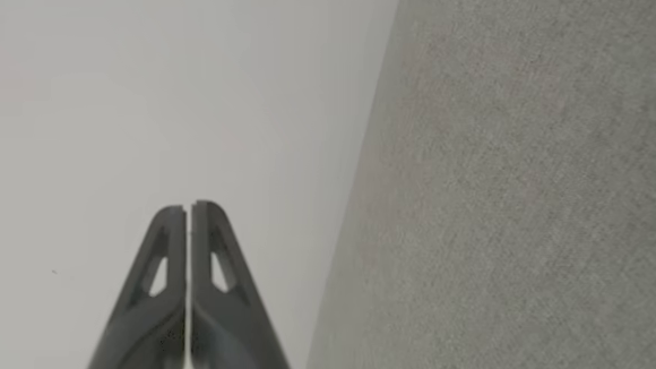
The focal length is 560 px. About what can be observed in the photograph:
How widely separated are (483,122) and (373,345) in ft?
0.626

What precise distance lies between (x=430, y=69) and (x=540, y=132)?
0.104 meters

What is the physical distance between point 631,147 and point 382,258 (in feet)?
0.701

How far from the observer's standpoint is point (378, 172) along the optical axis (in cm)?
40.9

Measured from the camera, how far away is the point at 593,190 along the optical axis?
0.210 meters

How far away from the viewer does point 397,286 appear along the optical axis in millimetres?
363

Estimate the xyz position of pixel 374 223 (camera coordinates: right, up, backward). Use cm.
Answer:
(3.0, -2.6, -40.9)

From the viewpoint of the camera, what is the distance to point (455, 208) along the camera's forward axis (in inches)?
11.67

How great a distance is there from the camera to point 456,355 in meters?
0.297

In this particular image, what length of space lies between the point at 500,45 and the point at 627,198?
9.2 cm

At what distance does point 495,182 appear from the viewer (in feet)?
0.863

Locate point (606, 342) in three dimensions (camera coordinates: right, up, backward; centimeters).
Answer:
(8.4, -4.8, -20.6)

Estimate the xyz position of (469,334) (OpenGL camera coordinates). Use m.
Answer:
(0.061, -0.066, -0.284)

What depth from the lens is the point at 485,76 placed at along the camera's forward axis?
0.272m

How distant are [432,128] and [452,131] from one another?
0.080ft

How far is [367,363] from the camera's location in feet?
1.373

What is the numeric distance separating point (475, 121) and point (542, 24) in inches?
2.26

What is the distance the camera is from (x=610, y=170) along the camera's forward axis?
202 millimetres
